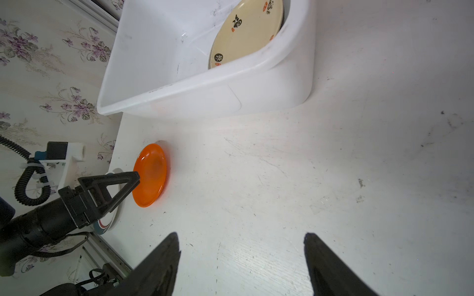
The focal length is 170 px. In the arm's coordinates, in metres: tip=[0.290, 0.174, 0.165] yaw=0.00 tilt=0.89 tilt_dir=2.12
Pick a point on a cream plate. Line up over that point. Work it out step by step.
Cream plate: pixel (250, 27)
Spot straight below the gripper: (304, 215)
Offset right in the image ≈ -0.053 m
Offset up in the image ≈ 0.288 m
Image right, in the arm's axes = (cos(yaw), sin(yaw)) = (cos(0.00), sin(0.00)) = (1.000, 0.000)
Image up, in the arm's axes = (-sin(yaw), cos(yaw)) = (0.000, 1.000)
Move = offset right × image right + offset up × image up = -0.053 × (1.000, 0.000) + 0.288 × (0.000, 1.000) = (-0.053, 0.288) m
Target = tip + move = (0.290, 0.174) + (-0.053, 0.288) = (0.237, 0.462) m
Distance to move = √((-0.053)² + 0.288²) = 0.293 m
Lined up before the move (within 0.02 m)? 0.293 ≥ 0.02, so no
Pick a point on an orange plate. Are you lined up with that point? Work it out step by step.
Orange plate: pixel (150, 164)
Spot straight below the gripper: (304, 215)
Offset right in the image ≈ -0.393 m
Offset up in the image ≈ 0.096 m
Image right, in the arm's axes = (cos(yaw), sin(yaw)) = (cos(0.00), sin(0.00)) = (1.000, 0.000)
Image up, in the arm's axes = (-sin(yaw), cos(yaw)) = (0.000, 1.000)
Move = offset right × image right + offset up × image up = -0.393 × (1.000, 0.000) + 0.096 × (0.000, 1.000) = (-0.393, 0.096) m
Target = tip + move = (0.290, 0.174) + (-0.393, 0.096) = (-0.103, 0.270) m
Distance to move = √((-0.393)² + 0.096²) = 0.405 m
Lined up (within 0.02 m)? 0.405 ≥ 0.02, so no
